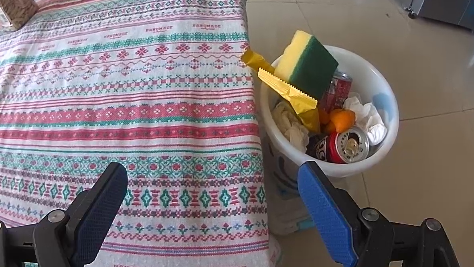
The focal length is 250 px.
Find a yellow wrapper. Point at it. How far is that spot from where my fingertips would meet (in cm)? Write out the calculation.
Where the fingertips would meet: at (215, 166), depth ≈ 12.9 cm
Yellow wrapper: at (250, 58), depth ≈ 26.8 cm
Forward = object depth - fingertip depth = 26.8 - 12.9 = 13.9 cm
Right of the fingertips ≈ 4.0 cm
Down from the fingertips ≈ -8.1 cm
Total distance = √(forward² + right² + down²) = √(13.9² + 4.0² + (-8.1)²) = 16.6 cm
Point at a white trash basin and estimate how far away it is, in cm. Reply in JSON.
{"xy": [371, 85], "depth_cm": 29.8}
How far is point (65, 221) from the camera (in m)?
0.064
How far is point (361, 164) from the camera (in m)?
0.221
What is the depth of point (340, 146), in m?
0.244
